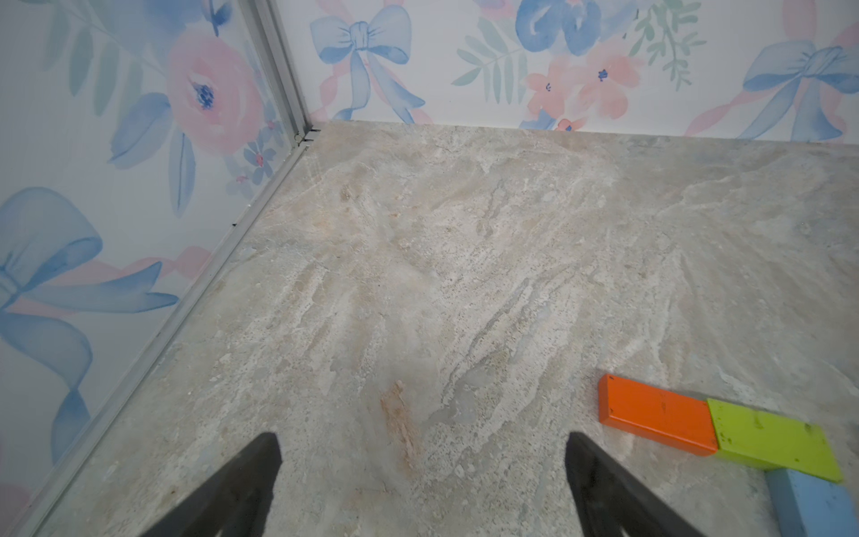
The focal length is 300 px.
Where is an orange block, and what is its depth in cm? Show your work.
Location: (639, 409)
Opposite edges: (651, 439), (665, 390)
Size in pixels = √((665 − 651)² + (439 − 390)²) = 51 px
Actual size ≈ 3.2 cm
Depth = focal length × actual size ÷ size in pixels = 300 × 3.2 ÷ 51 = 18.8 cm
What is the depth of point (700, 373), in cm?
22.1
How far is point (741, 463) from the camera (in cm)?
18.3
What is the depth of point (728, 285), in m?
0.265
